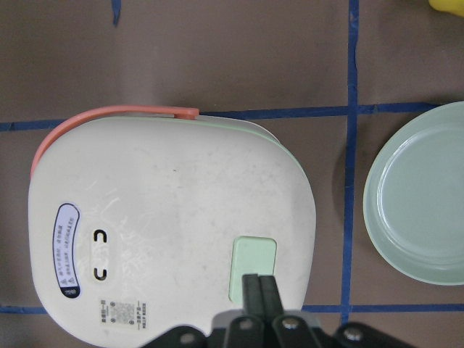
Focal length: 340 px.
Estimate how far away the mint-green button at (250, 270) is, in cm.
20.6
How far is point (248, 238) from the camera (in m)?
0.198
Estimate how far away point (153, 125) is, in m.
0.204
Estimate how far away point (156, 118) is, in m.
0.211
